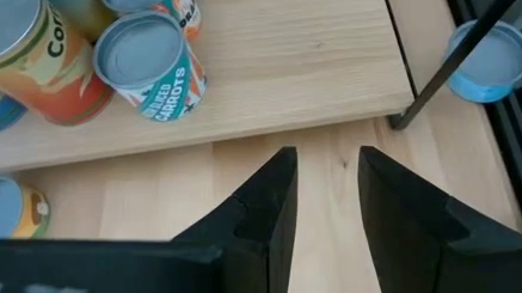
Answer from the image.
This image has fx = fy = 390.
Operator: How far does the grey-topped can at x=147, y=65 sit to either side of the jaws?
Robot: 11.0 centimeters left
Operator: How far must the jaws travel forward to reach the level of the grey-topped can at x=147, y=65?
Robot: About 16.2 centimeters
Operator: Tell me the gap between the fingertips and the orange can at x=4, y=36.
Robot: About 22.9 centimeters
